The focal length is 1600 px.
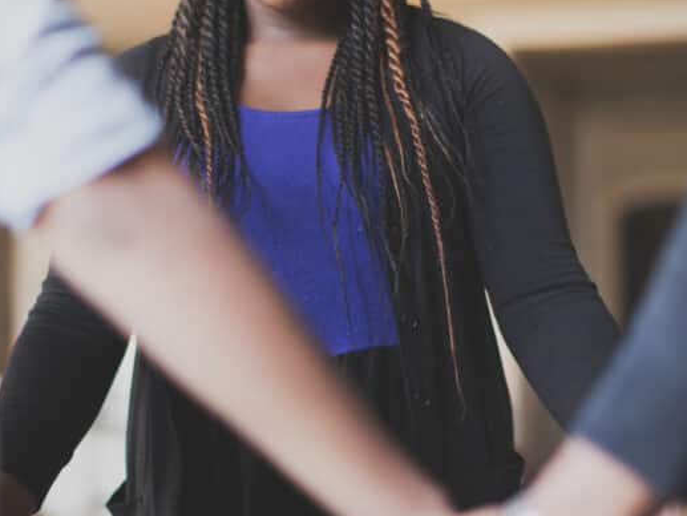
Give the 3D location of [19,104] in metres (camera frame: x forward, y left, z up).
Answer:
(0.73, 0.15, 0.07)

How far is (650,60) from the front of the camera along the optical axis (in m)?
9.79

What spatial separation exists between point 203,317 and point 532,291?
70 cm

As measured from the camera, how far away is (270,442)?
0.79 metres

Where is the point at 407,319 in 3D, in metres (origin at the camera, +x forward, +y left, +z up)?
(1.45, -0.06, -0.06)

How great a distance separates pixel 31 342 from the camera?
1.47 metres

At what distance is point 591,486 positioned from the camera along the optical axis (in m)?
0.85

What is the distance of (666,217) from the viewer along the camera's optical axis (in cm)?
1217

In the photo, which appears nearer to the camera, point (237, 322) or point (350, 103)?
point (237, 322)

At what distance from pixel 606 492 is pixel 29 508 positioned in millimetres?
668

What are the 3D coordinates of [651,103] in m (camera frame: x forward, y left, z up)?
(11.41, -2.19, 1.10)

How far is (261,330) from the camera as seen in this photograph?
0.77 m

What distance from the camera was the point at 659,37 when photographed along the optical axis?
337 inches

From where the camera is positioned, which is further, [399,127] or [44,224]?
[399,127]

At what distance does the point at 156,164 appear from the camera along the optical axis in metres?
0.76

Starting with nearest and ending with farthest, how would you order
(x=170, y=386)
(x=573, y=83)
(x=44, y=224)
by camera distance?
(x=44, y=224), (x=170, y=386), (x=573, y=83)

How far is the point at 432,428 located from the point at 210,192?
295 mm

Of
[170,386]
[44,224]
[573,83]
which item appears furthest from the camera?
[573,83]

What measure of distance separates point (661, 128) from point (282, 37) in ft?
33.7

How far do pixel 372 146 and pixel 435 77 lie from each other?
10cm

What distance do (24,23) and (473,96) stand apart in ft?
2.65

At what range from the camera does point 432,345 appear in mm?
1451

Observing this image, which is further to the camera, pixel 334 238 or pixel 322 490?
pixel 334 238
